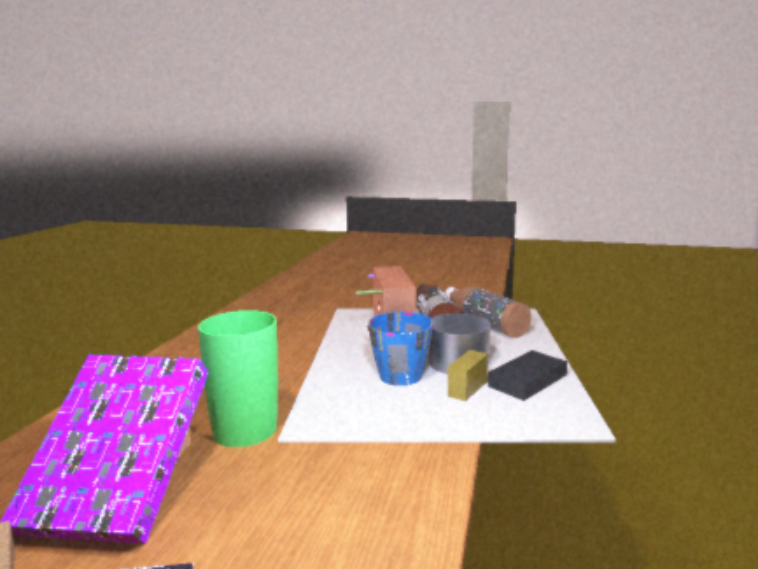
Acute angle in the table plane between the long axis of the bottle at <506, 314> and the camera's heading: 31 deg
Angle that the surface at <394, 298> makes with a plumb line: 1 deg
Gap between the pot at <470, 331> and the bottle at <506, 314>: 0.082 m
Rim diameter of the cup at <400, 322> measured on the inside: 0.094 m
